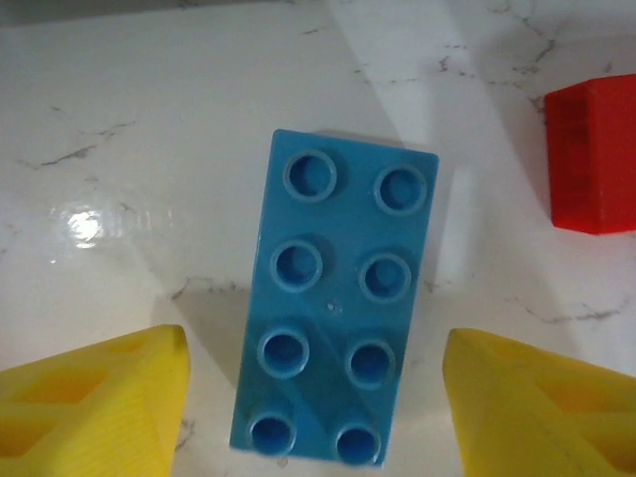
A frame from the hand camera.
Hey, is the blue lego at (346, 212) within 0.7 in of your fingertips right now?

No

